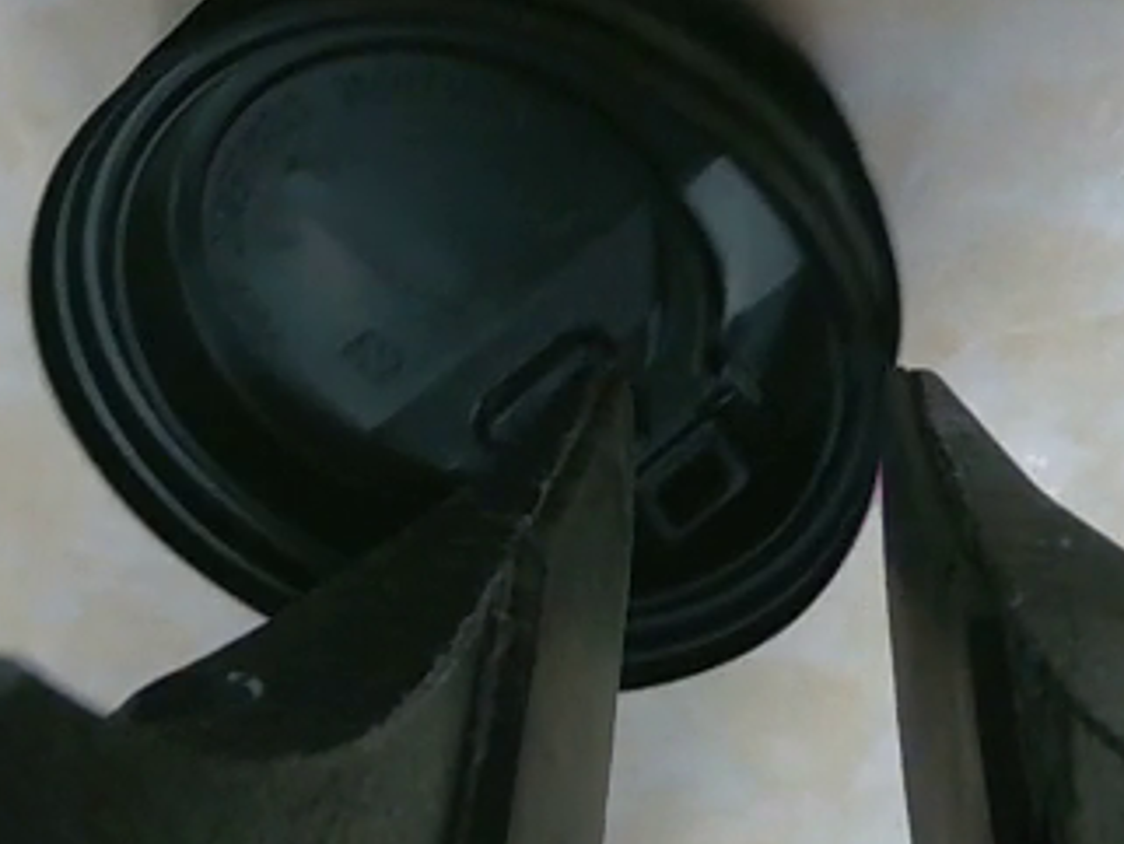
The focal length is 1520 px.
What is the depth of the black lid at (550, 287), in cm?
16.5
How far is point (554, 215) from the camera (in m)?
0.16
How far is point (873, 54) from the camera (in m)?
0.18
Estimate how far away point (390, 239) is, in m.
0.17
